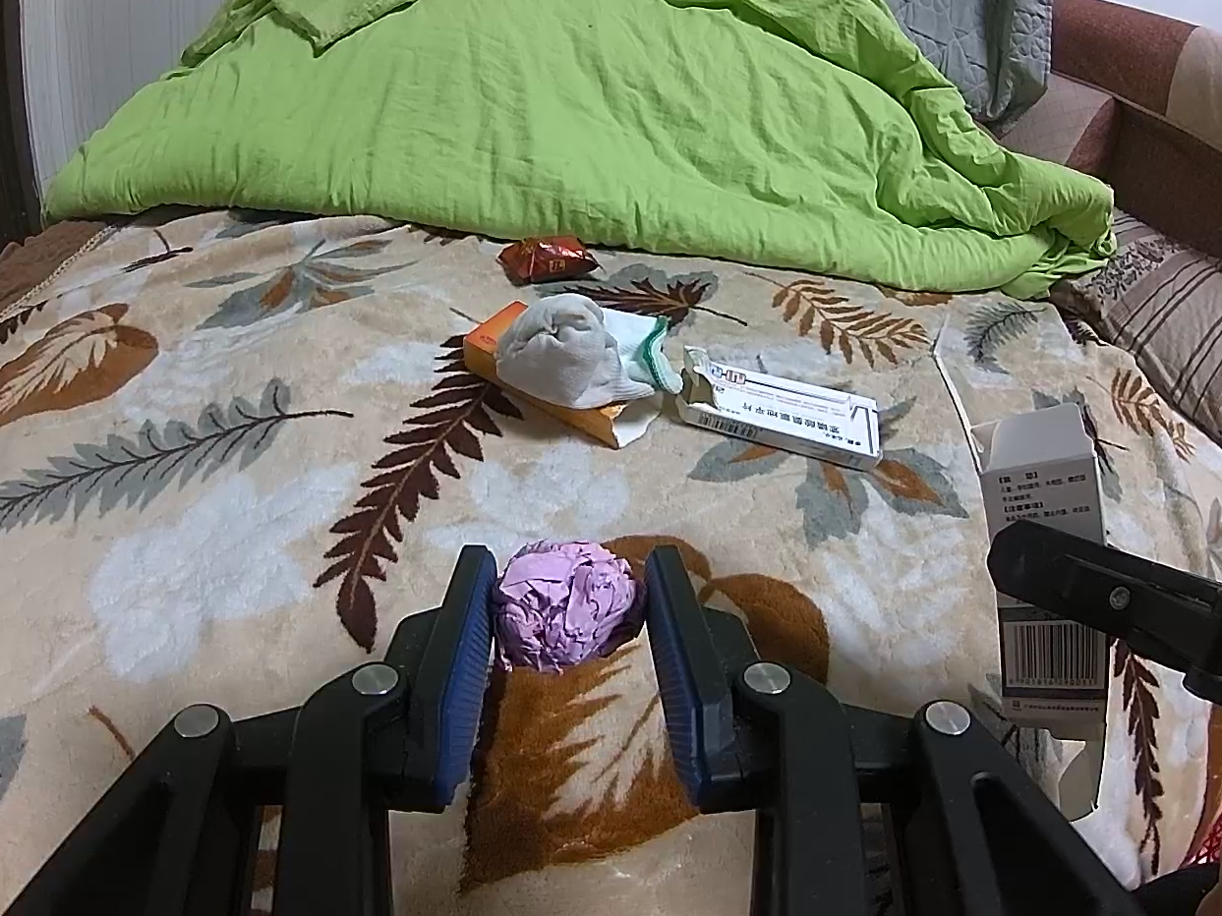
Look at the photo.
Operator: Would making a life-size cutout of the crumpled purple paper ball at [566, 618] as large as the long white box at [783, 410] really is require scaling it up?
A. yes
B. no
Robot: A. yes
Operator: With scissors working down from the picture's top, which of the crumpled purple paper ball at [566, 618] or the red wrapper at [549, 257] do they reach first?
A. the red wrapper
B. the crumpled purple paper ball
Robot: A. the red wrapper
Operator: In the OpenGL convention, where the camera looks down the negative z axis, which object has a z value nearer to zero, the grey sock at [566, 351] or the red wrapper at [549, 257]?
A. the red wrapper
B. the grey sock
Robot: B. the grey sock
